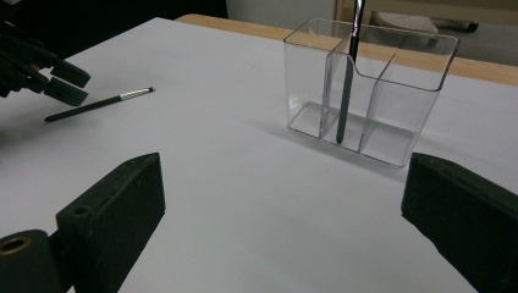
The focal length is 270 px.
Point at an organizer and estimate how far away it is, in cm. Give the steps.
Location: (385, 70)
Opposite edges: (284, 52), (433, 105)
Size in the image = √((433 − 284)² + (105 − 52)²) = 158 px
Physical size ≈ 12.5 cm
Distance from the camera = focal length × physical size ÷ size in the image = 270 × 12.5 ÷ 158 = 21.4 cm
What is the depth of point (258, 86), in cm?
37.1
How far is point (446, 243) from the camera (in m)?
0.077
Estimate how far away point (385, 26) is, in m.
1.672
